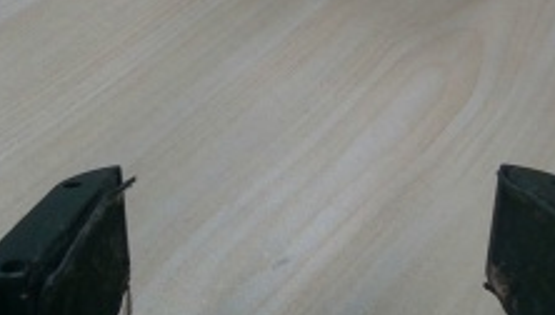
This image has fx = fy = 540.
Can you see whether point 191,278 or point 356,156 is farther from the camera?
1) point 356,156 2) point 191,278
1)
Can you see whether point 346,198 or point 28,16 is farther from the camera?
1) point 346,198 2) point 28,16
2)
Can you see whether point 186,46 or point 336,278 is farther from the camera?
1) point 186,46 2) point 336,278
1)
